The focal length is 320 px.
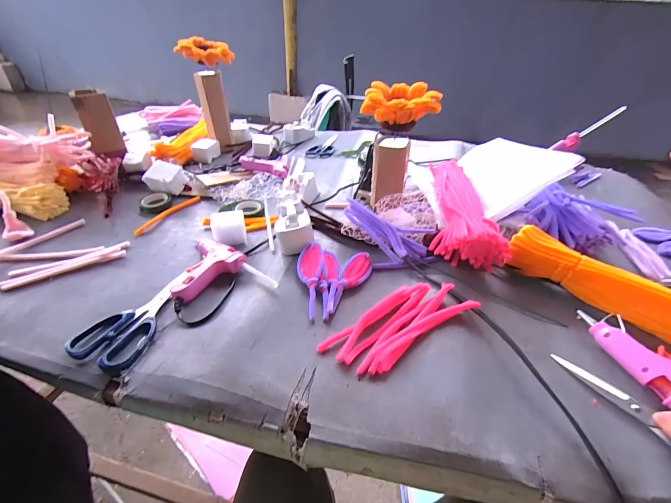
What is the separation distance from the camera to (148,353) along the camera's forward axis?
0.36 meters

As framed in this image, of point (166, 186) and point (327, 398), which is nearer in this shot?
point (327, 398)

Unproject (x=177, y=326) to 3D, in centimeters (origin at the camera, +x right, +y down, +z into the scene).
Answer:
(-19.1, 9.1, 39.2)

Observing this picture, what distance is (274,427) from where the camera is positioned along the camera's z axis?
0.29 metres

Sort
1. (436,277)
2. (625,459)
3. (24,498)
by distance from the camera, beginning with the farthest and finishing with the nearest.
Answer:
(24,498) → (436,277) → (625,459)

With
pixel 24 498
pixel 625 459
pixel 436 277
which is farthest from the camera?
pixel 24 498

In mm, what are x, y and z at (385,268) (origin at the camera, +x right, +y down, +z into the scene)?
(72, 24, 472)

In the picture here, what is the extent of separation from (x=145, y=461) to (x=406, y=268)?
99.6 centimetres

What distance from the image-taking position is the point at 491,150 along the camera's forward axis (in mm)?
684

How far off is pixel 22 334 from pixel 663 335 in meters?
0.74

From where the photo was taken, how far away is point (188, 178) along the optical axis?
2.170 feet

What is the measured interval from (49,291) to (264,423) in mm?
356

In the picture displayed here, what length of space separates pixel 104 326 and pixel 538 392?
0.48 meters

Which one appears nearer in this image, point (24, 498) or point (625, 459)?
point (625, 459)

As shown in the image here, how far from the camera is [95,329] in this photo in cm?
37.3

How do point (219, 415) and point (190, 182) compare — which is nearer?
point (219, 415)

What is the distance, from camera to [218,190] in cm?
64.9

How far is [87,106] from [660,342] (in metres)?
0.96

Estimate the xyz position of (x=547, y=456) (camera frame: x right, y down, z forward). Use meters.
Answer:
(0.183, 0.177, 0.279)

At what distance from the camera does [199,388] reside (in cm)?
31.4

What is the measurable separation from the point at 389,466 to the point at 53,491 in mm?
658

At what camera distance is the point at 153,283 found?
0.45 metres

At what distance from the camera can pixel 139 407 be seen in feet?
1.03
